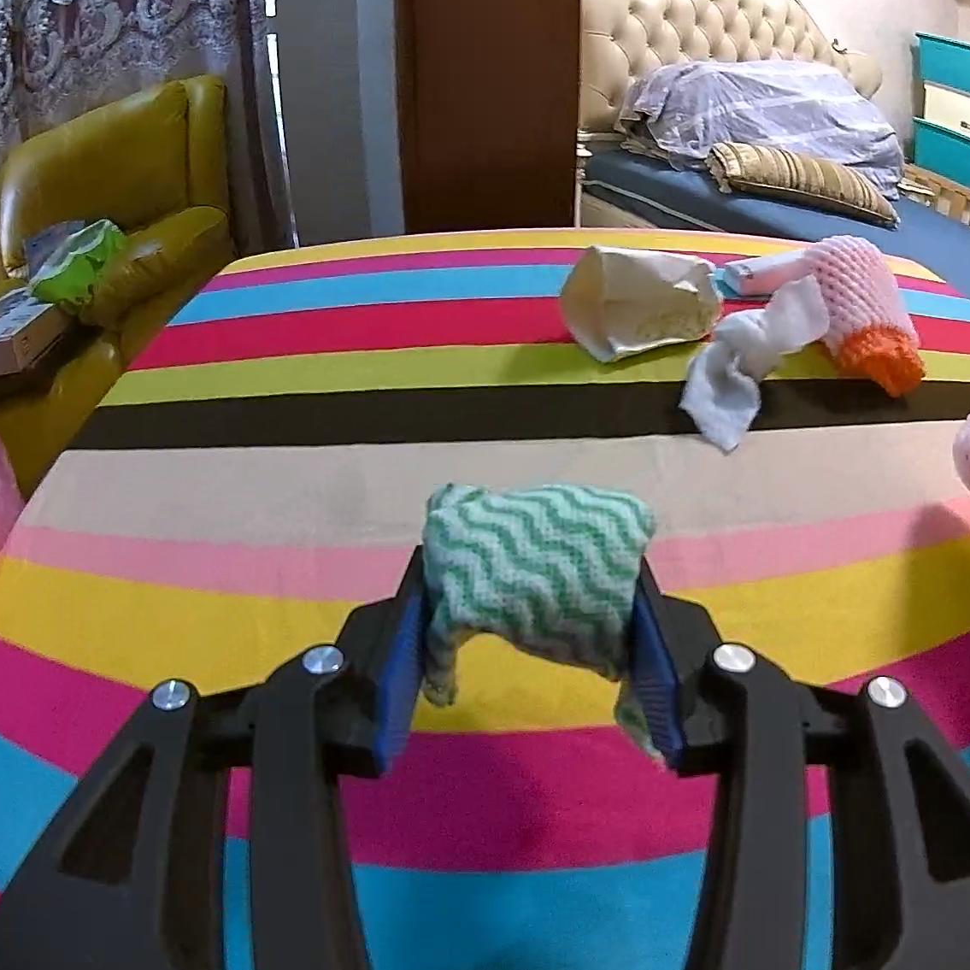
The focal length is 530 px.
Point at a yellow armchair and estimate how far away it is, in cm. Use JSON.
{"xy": [142, 163], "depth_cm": 99.2}
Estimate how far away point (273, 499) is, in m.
0.21
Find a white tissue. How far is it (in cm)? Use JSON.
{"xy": [721, 398], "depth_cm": 24.1}
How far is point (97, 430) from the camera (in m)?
0.24
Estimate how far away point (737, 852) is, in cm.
4.0
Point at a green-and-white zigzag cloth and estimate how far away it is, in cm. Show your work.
Position in the image: (536, 568)
Edge pixels: (431, 595), (632, 595)
Span in pixels = 632 - 431 = 201 px
Real span: about 3.9 cm
Distance from the camera = focal length * real span / span in pixels = 530 * 3.9 / 201 = 10.3 cm
